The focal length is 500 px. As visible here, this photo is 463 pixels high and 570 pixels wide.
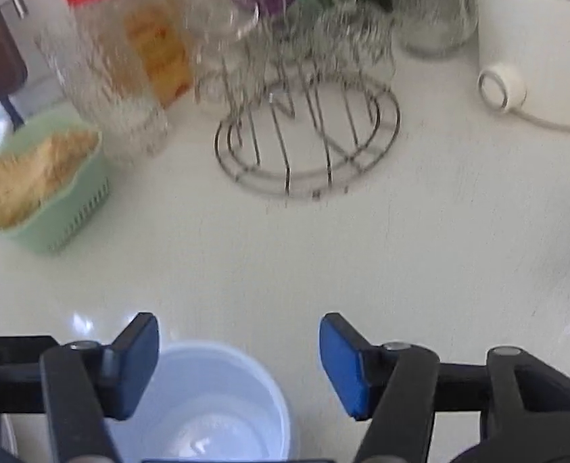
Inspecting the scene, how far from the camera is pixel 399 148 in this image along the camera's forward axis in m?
0.41

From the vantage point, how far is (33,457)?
303 millimetres

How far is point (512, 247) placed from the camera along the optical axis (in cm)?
33.1

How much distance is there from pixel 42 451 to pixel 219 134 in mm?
329

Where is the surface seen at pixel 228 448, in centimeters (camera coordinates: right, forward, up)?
(-3.3, 29.0, -13.6)

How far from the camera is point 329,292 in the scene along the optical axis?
34.6 centimetres

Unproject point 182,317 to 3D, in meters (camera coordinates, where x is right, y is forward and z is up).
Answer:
(-0.075, 0.359, -0.064)

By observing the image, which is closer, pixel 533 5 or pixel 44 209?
pixel 533 5

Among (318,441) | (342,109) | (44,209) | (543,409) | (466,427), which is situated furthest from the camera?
(342,109)

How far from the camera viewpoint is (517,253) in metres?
0.33

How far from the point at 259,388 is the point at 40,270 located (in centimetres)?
26.4

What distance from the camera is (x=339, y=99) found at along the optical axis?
0.47 meters

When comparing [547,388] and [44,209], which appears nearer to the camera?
[547,388]

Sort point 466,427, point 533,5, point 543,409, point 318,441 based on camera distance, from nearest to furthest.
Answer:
point 543,409 → point 466,427 → point 318,441 → point 533,5

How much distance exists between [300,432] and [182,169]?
0.27 m

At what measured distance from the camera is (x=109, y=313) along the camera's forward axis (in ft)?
1.23

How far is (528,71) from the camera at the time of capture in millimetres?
358

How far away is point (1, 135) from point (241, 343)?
1.436 feet

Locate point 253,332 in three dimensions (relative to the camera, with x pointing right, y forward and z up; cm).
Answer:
(-2.1, 33.9, -6.9)

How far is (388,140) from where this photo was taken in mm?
421

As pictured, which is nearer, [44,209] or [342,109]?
[44,209]

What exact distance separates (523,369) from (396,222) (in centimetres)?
28.9

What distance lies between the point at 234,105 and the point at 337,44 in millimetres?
137
